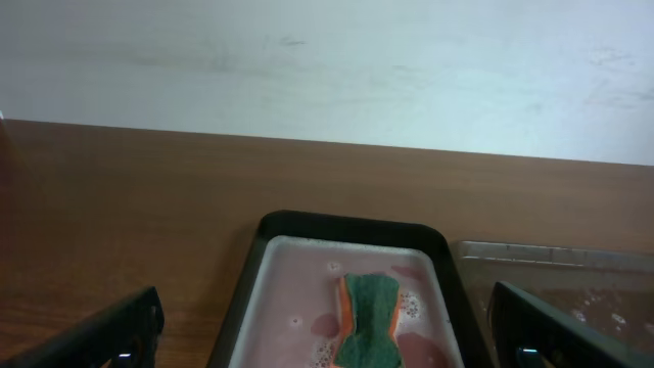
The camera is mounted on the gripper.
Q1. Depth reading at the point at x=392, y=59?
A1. 564 millimetres

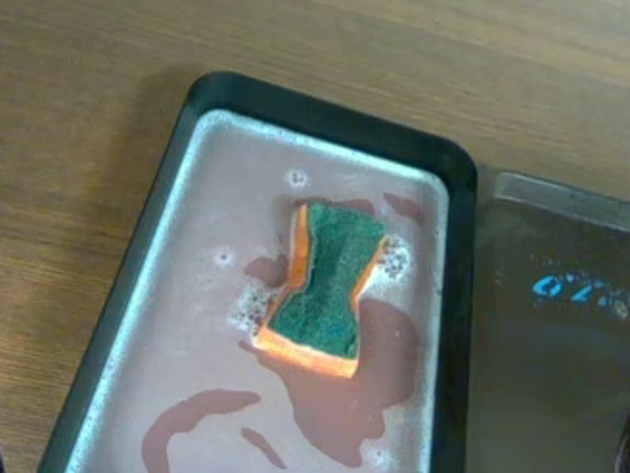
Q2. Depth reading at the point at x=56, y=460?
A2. 280 millimetres

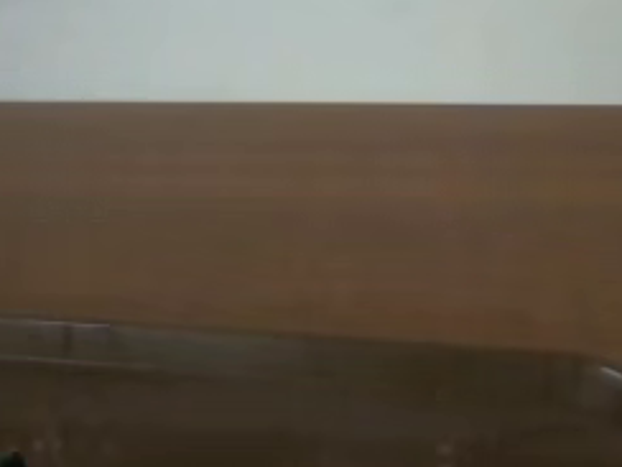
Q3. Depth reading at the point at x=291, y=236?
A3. 497 millimetres

